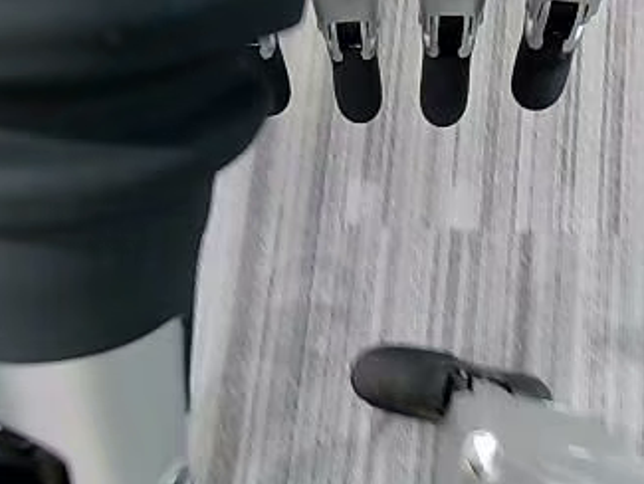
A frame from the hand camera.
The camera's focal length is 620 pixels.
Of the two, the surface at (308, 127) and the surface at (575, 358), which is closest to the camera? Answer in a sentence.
That would be the surface at (575, 358).

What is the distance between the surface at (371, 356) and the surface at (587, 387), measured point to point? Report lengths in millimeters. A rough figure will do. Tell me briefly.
Roughly 200 millimeters.

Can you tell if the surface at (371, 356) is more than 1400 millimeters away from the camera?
no

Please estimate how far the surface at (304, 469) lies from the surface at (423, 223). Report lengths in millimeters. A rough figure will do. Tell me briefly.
Close to 263 millimeters.

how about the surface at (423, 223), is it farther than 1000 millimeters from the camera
no

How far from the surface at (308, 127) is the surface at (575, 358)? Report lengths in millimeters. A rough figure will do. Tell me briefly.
348 millimeters

